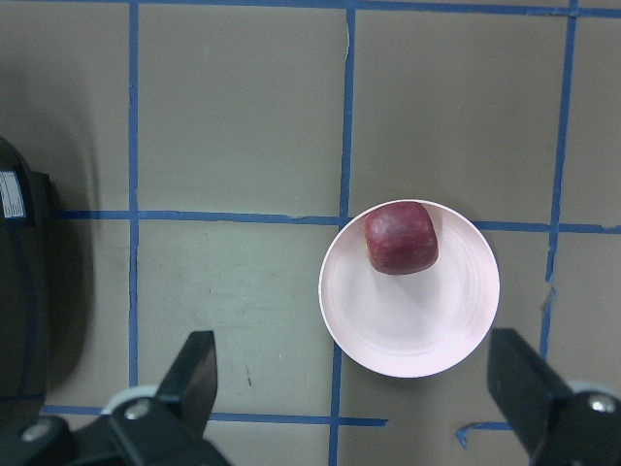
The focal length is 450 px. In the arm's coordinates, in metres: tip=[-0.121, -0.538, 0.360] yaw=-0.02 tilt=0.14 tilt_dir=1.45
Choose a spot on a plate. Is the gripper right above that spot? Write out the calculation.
Plate: pixel (404, 325)
Where the gripper would land: (332, 246)
Offset right in the image ~ 0.083 m
Offset up in the image ~ -0.094 m
Image right, in the arm's axes = (cos(yaw), sin(yaw)) = (cos(-0.02), sin(-0.02)) = (1.000, -0.020)
Image up, in the arm's axes = (-sin(yaw), cos(yaw)) = (0.020, 1.000)
Move = offset right * image right + offset up * image up = 0.083 * (1.000, -0.020) + (-0.094) * (0.020, 1.000) = (0.081, -0.096) m
Target = tip + move = (-0.121, -0.538) + (0.081, -0.096) = (-0.040, -0.634) m
Distance to move = sqrt(0.081**2 + (-0.096)**2) = 0.126 m
Lined up (within 0.02 m)? 0.126 >= 0.02, so no
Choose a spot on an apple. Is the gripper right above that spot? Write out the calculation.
Apple: pixel (400, 233)
Where the gripper would land: (332, 246)
Offset right in the image ~ 0.067 m
Offset up in the image ~ 0.017 m
Image right, in the arm's axes = (cos(yaw), sin(yaw)) = (cos(-0.02), sin(-0.02)) = (1.000, -0.020)
Image up, in the arm's axes = (-sin(yaw), cos(yaw)) = (0.020, 1.000)
Move = offset right * image right + offset up * image up = 0.067 * (1.000, -0.020) + 0.017 * (0.020, 1.000) = (0.067, 0.016) m
Target = tip + move = (-0.121, -0.538) + (0.067, 0.016) = (-0.054, -0.522) m
Distance to move = sqrt(0.067**2 + 0.016**2) = 0.069 m
Lined up (within 0.02 m)? 0.069 >= 0.02, so no
